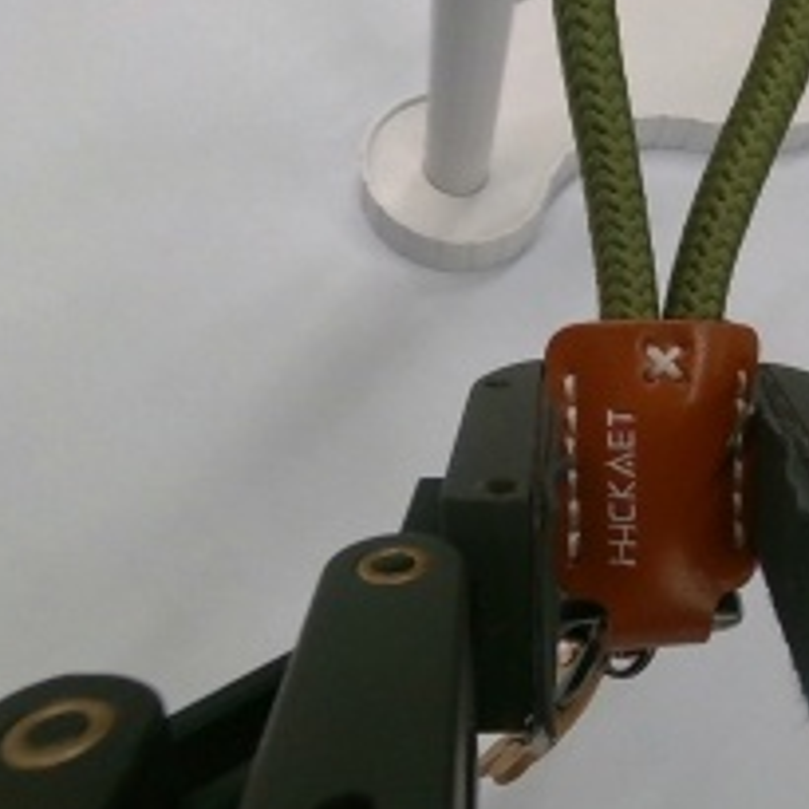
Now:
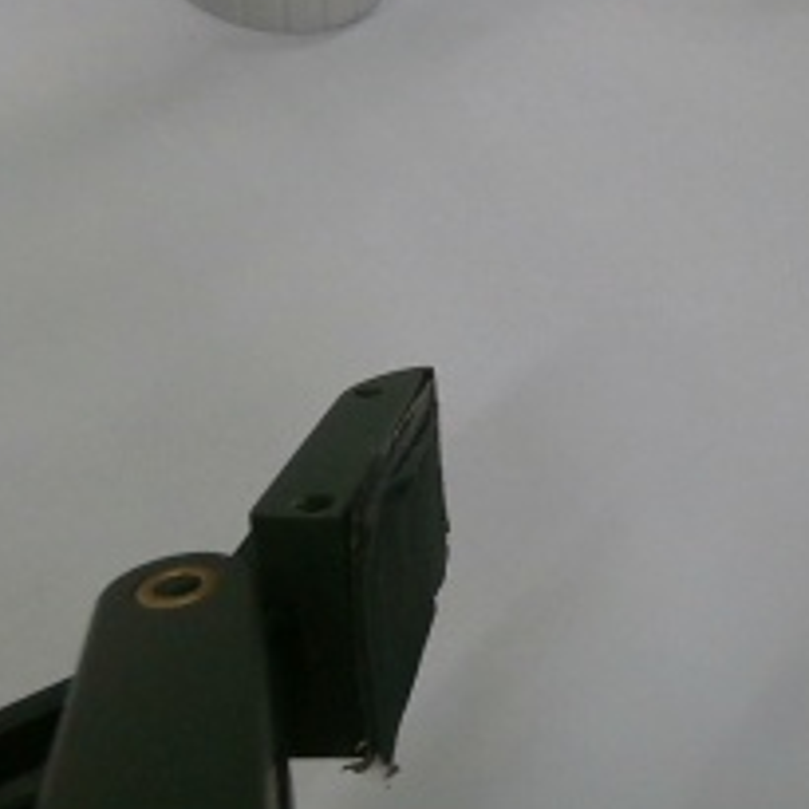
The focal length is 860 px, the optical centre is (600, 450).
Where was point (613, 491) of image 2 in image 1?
[733, 681]
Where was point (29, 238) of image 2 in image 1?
[295, 485]
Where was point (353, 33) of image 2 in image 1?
[520, 265]
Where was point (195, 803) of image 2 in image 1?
on the gripper
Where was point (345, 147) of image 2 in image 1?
hidden
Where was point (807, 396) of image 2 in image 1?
out of view
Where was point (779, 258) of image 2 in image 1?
out of view
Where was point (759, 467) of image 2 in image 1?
out of view
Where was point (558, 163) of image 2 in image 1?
hidden
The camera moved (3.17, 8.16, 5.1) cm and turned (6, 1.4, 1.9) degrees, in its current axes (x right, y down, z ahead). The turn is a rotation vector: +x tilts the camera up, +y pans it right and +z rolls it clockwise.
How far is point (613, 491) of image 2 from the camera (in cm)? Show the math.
Same point in image 1: (733, 681)
Lens distortion: small
Corrected for the turn = (733, 681) rotated by (-6, -1.4, -1.9) degrees = (725, 775)
Disparity in y = 775 - 491 = 284 px
Pixels from centre = 775 - 450 = 325 px
Depth = (focal length · move down - pixels from centre · move ahead) / disparity = (860 · 8.16 - 325 · 5.1) / 284 = (7017.6 - 1657.5) / 284 = 5360.1 / 284 = 18.9 cm
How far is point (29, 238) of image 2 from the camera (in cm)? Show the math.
Same point in image 1: (295, 485)
Lens distortion: small
Corrected for the turn = (295, 485) rotated by (-6, -1.4, -1.9) degrees = (271, 587)
Disparity in y = 587 - 238 = 349 px
Pixels from centre = 587 - 450 = 137 px
Depth = (focal length · move down - pixels from centre · move ahead) / disparity = (860 · 8.16 - 137 · 5.1) / 349 = (7017.6 - 698.7) / 349 = 6318.9 / 349 = 18.1 cm
